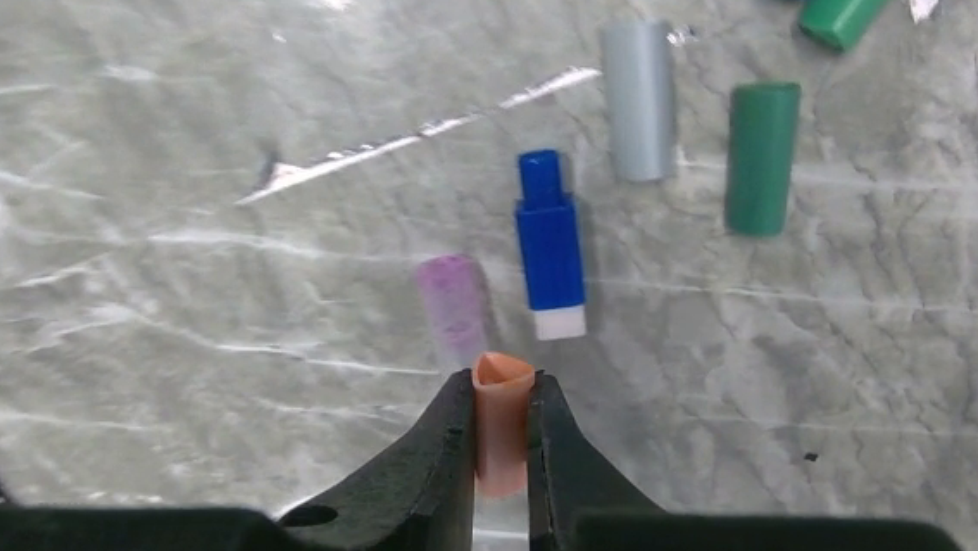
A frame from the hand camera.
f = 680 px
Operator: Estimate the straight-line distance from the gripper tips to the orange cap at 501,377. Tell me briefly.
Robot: Right now, the orange cap at 501,377 is 0.009 meters from the gripper tips.
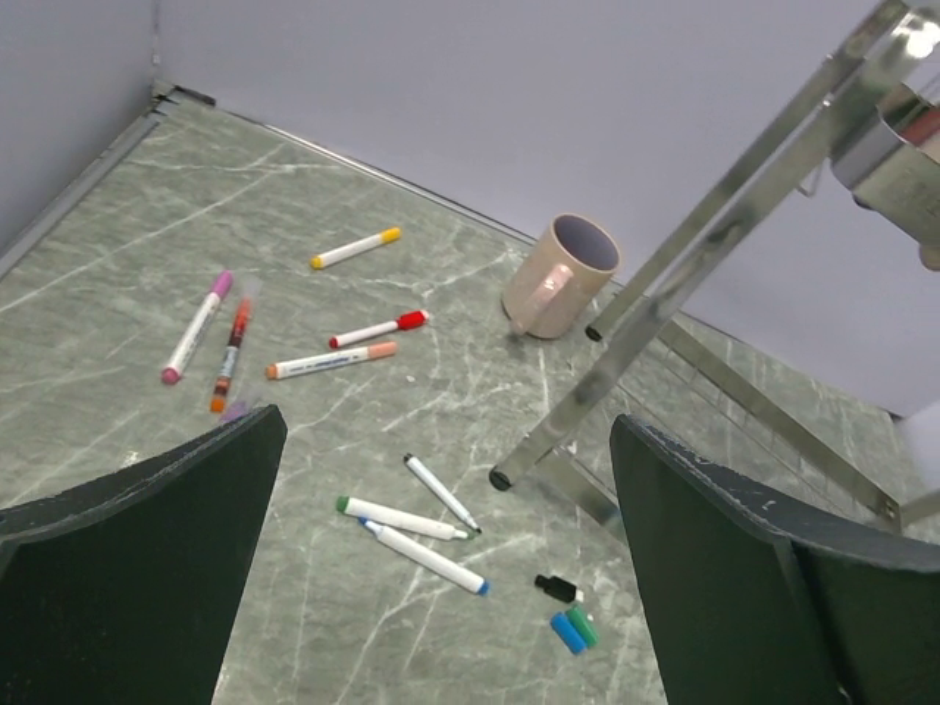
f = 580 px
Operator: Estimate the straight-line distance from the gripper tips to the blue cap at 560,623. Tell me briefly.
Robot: Right now, the blue cap at 560,623 is 0.361 meters from the gripper tips.
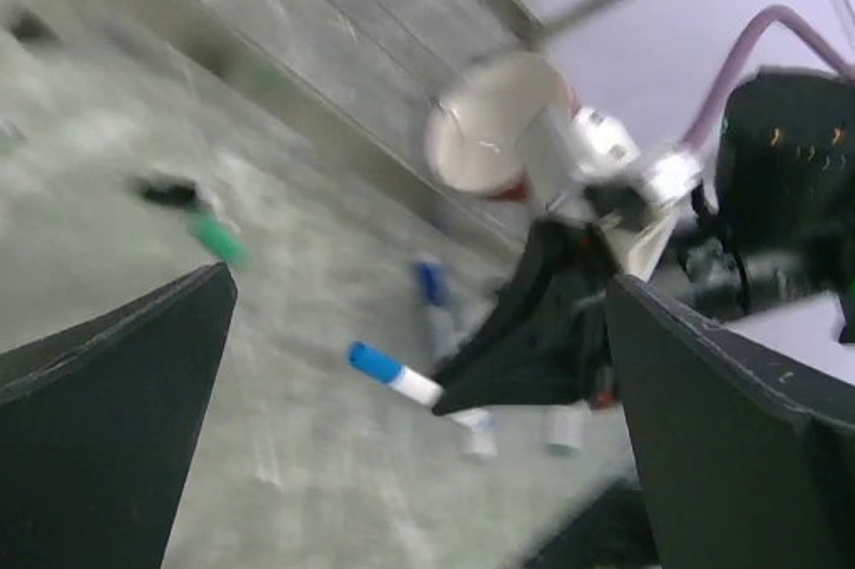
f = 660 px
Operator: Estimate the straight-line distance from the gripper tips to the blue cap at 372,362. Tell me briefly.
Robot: Right now, the blue cap at 372,362 is 0.169 meters from the gripper tips.
